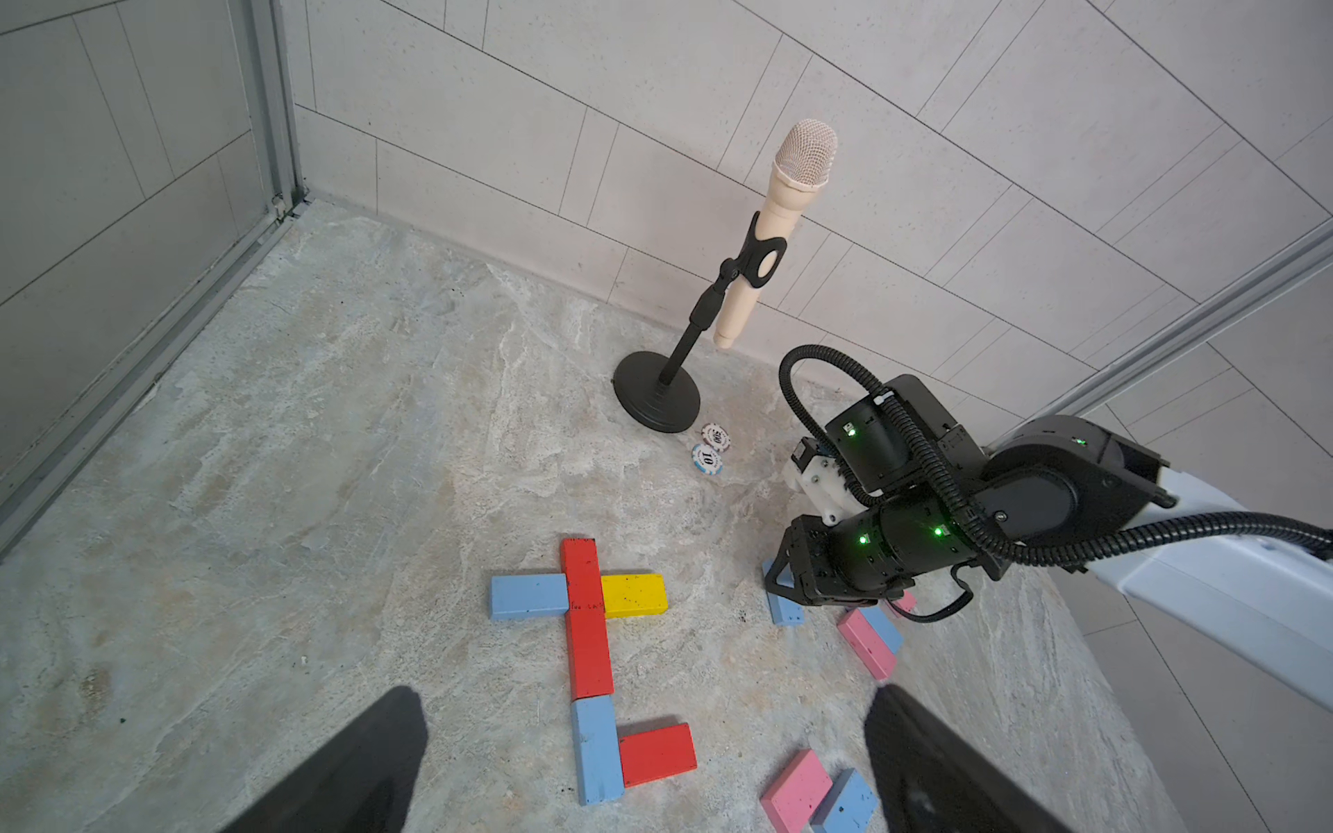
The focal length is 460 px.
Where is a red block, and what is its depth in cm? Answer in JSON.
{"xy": [655, 753], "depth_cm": 33.9}
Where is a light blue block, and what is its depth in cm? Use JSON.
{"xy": [849, 805], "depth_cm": 38.0}
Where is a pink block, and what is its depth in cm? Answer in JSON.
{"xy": [802, 785], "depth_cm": 37.1}
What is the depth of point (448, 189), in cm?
57.0
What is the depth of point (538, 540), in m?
0.409
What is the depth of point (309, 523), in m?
0.346
